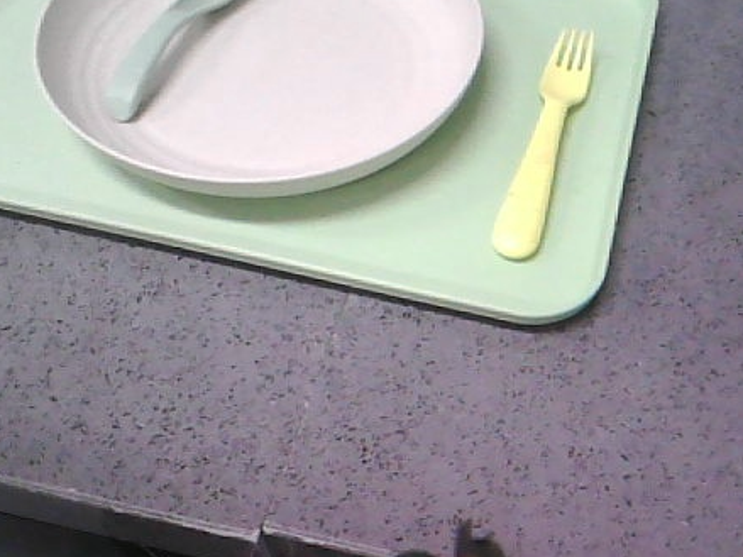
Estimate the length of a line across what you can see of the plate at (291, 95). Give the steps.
Physical size ≈ 19.7 cm
Edges: (48, 95), (461, 95)
Apparent size = 461 - 48 = 413 px
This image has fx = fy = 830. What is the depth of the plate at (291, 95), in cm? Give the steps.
Depth = focal length * physical size / apparent size = 830 * 19.7 / 413 = 39.6 cm
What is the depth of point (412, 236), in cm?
39.3
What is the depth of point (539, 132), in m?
0.422
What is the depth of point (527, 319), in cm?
36.0
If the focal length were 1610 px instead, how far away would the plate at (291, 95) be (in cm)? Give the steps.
Depth = focal length * physical size / apparent size = 1610 * 19.7 / 413 = 76.8 cm
